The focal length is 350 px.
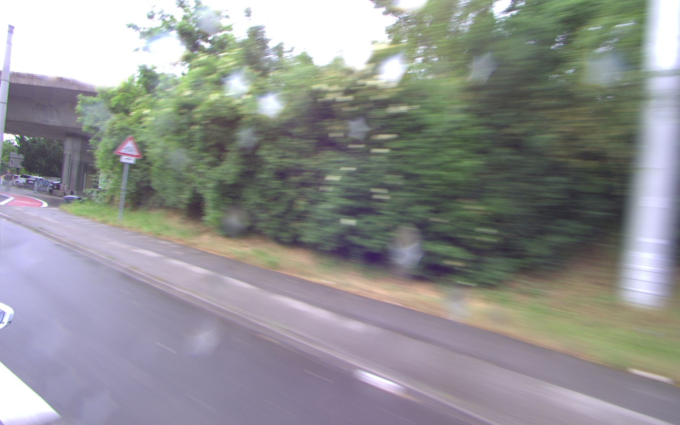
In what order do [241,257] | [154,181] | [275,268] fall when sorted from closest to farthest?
[275,268] → [241,257] → [154,181]

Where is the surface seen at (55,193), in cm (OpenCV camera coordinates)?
(-2905, -280, 3551)

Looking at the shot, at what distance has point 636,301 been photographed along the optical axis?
18.1 feet

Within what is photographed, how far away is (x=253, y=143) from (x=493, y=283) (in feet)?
21.4

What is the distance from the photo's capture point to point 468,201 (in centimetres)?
607

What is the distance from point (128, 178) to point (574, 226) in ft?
52.6

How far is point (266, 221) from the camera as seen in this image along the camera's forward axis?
973cm

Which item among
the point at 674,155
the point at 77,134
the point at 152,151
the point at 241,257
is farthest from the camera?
the point at 77,134

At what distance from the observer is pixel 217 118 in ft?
29.1

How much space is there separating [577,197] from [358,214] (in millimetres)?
4217

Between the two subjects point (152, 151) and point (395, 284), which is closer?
point (395, 284)

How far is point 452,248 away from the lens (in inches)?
250

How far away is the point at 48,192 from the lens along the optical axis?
3474cm

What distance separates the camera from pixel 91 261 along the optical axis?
7289 mm

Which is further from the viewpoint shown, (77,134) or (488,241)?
(77,134)

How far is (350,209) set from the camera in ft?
23.5

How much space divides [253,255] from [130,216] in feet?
26.8

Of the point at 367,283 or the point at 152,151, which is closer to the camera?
the point at 367,283

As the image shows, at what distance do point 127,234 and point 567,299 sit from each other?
11.7m

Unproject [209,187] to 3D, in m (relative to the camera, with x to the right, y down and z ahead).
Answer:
(-3.73, -0.95, 9.86)

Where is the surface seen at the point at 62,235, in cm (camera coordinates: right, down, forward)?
(-777, 35, 971)

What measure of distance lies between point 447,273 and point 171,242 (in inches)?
308

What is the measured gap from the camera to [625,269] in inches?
247
